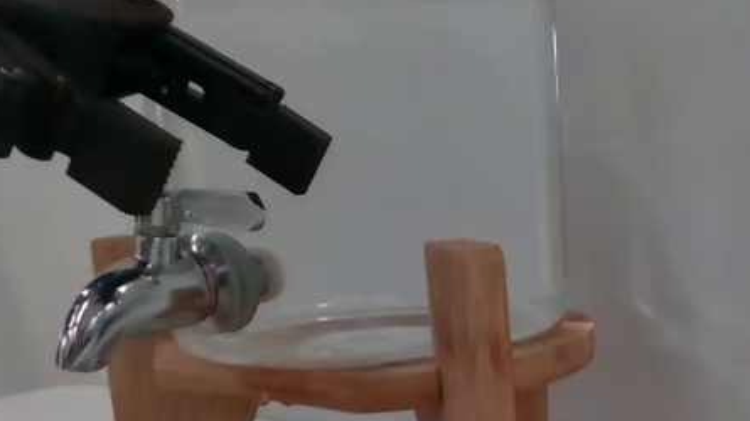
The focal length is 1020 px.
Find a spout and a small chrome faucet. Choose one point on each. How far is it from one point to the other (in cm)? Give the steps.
Spout: at (137, 300), depth ≈ 31.5 cm
Small chrome faucet: at (186, 278), depth ≈ 32.6 cm
Offset in the image plane ≈ 1.3 cm
Depth offset = 32.6 − 31.5 = 1.1 cm
Distance = √(offset in the image plane² + depth offset²) = √(1.3² + 1.1²) = 1.7 cm
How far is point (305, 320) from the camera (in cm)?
34.3
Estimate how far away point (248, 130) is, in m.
0.300
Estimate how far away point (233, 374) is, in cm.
35.5
